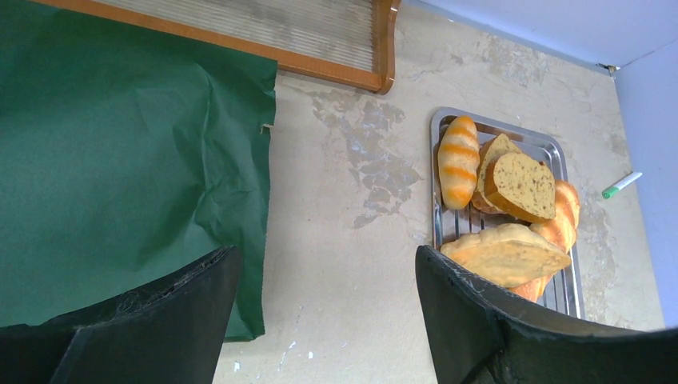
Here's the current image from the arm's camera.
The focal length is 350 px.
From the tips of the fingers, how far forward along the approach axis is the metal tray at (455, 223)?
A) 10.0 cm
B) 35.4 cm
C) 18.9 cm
C)
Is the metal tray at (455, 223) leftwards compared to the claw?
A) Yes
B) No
B)
